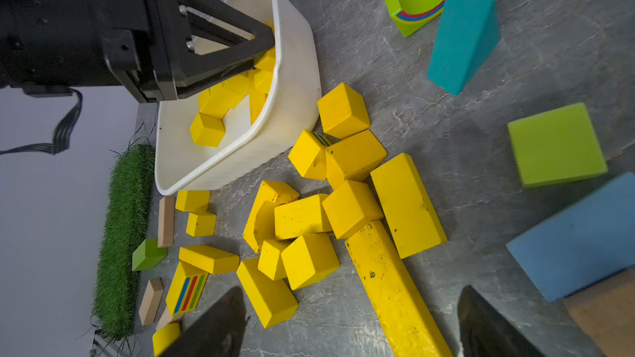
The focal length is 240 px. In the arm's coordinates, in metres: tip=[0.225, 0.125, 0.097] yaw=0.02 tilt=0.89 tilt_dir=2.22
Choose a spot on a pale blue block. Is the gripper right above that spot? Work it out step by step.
Pale blue block: pixel (601, 234)
Going straight down, the gripper lands at: (425, 269)
Offset right in the image ~ 0.087 m
Offset up in the image ~ 0.025 m
Image right, in the arm's axes = (cos(yaw), sin(yaw)) = (cos(0.02), sin(0.02)) = (1.000, 0.020)
Image up, in the arm's axes = (-sin(yaw), cos(yaw)) = (-0.020, 1.000)
Move = offset right * image right + offset up * image up = 0.087 * (1.000, 0.020) + 0.025 * (-0.020, 1.000) = (0.086, 0.027) m
New position = tip + move = (0.225, 0.125) + (0.086, 0.027) = (0.311, 0.152) m
Length of the move = sqrt(0.086**2 + 0.027**2) = 0.090 m
Lined up (within 0.02 m)? 0.090 >= 0.02, so no
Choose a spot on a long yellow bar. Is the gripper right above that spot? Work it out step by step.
Long yellow bar: pixel (398, 313)
Going straight down, the gripper lands at: (425, 269)
Offset right in the image ~ -0.013 m
Offset up in the image ~ -0.025 m
Image right, in the arm's axes = (cos(yaw), sin(yaw)) = (cos(0.02), sin(0.02)) = (1.000, 0.020)
Image up, in the arm's axes = (-sin(yaw), cos(yaw)) = (-0.020, 1.000)
Move = offset right * image right + offset up * image up = -0.013 * (1.000, 0.020) + (-0.025) * (-0.020, 1.000) = (-0.012, -0.025) m
New position = tip + move = (0.225, 0.125) + (-0.012, -0.025) = (0.213, 0.100) m
Length of the move = sqrt((-0.012)**2 + (-0.025)**2) = 0.028 m
Lined up (within 0.02 m)? 0.028 >= 0.02, so no
